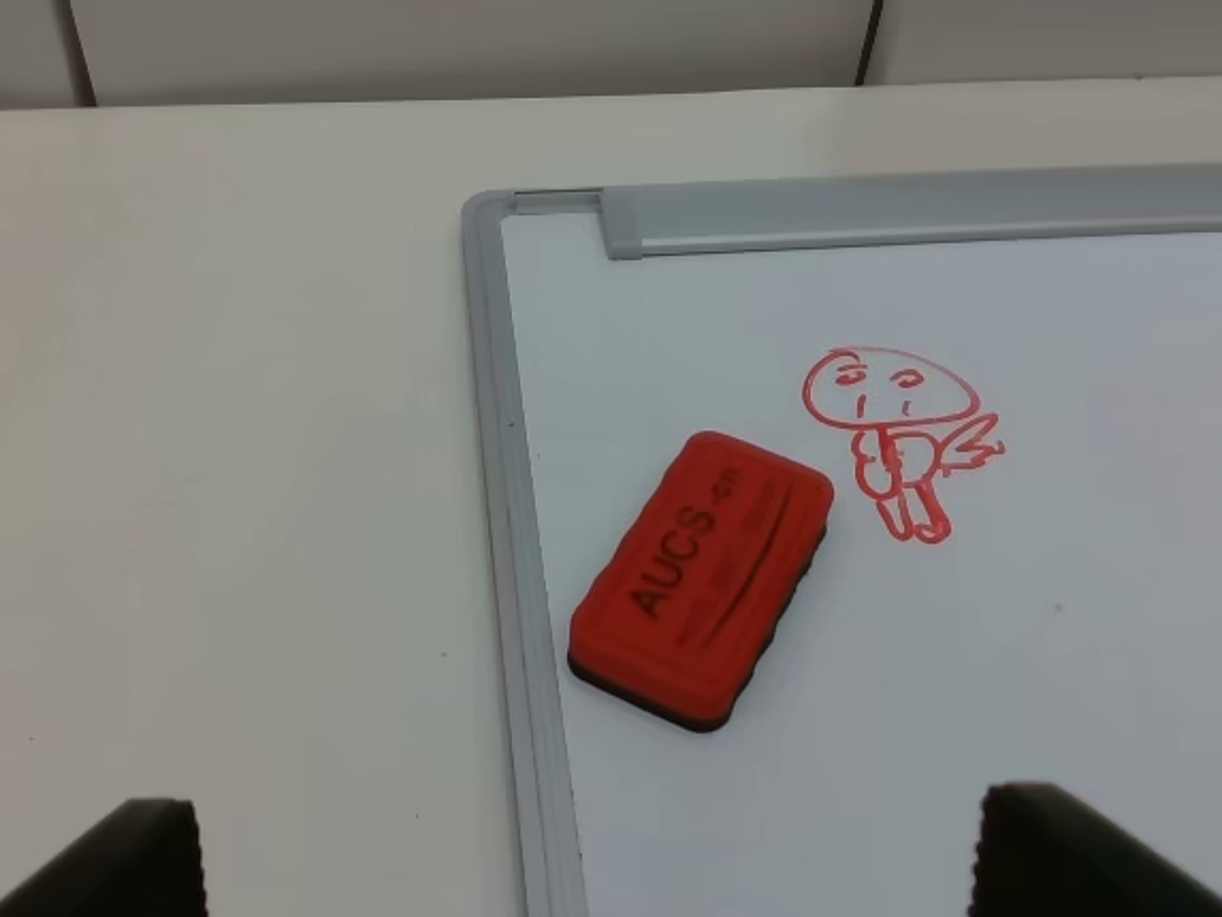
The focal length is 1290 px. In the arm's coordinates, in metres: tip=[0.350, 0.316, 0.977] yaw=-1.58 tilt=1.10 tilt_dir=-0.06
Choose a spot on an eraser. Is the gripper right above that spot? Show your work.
Eraser: at (704, 578)
Where the gripper would land: below the picture
Gap right in the picture ≈ 0.071 m
Gap up in the picture ≈ 0.204 m
Picture right, in the arm's axes = (cos(yaw), sin(yaw)) = (cos(-1.58), sin(-1.58)) = (-0.009, -1.000)
Picture up, in the arm's axes = (-sin(yaw), cos(yaw)) = (1.000, -0.009)
Move = gap right × picture right + gap up × picture up = 0.071 × (-0.009, -1.000) + 0.204 × (1.000, -0.009) = (0.203, -0.073) m
Goal = tip + move = (0.350, 0.316) + (0.203, -0.073) = (0.553, 0.243) m
Distance to move = √(0.203² + (-0.073)²) = 0.216 m
Lined up (within 0.02 m)? 0.216 ≥ 0.02, so no
